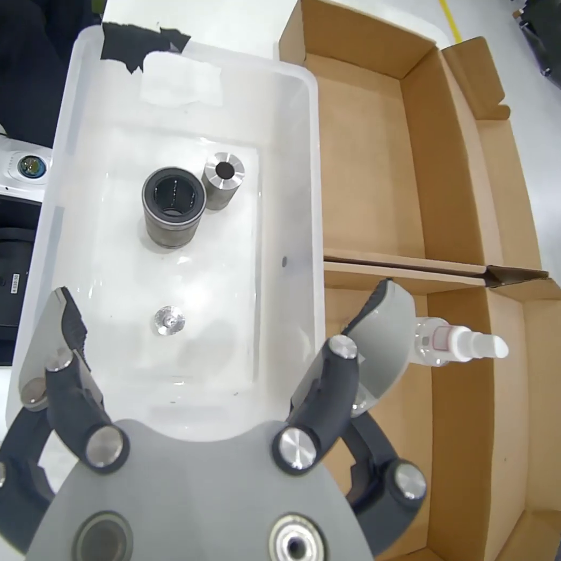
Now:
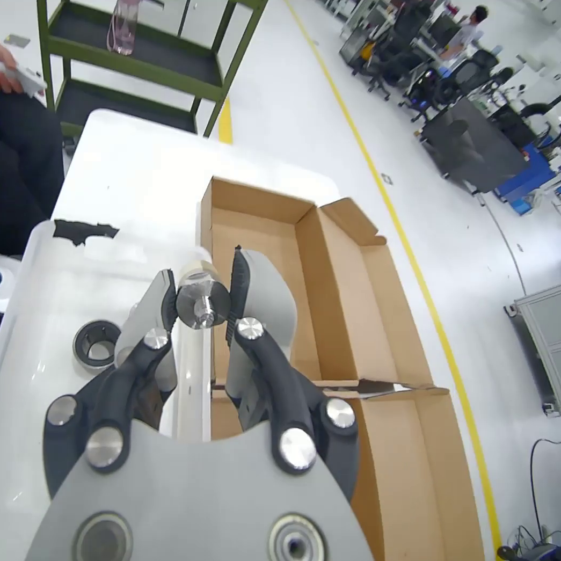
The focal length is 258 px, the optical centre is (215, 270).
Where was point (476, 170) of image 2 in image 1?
out of view
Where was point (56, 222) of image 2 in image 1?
[104, 28]
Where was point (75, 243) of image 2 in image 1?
[130, 69]
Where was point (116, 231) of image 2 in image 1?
[185, 39]
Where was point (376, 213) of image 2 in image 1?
hidden
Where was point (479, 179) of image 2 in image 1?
out of view
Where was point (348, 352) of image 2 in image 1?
[475, 236]
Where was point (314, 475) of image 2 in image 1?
on the gripper
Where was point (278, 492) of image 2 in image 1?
on the gripper
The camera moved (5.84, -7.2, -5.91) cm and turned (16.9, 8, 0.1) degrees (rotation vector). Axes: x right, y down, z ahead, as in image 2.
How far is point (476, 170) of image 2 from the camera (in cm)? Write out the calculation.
Same point in image 1: out of view, so can't triangulate
Depth by eye ≈ 242.2 cm
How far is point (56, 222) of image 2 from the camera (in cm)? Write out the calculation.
Same point in image 1: (104, 28)
Lens distortion: too large to triangulate
Depth by eye ≈ 27.1 cm
